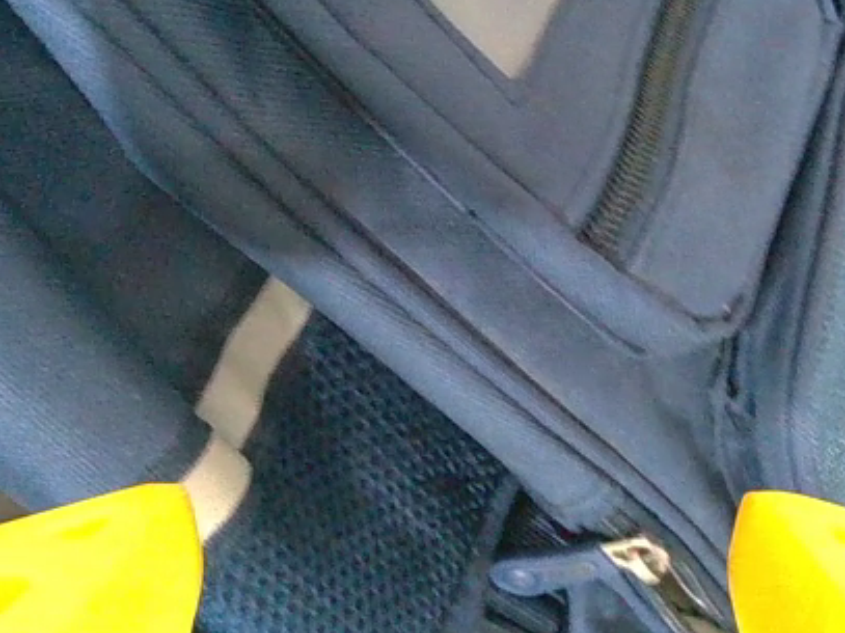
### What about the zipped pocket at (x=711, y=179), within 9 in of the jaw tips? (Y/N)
Y

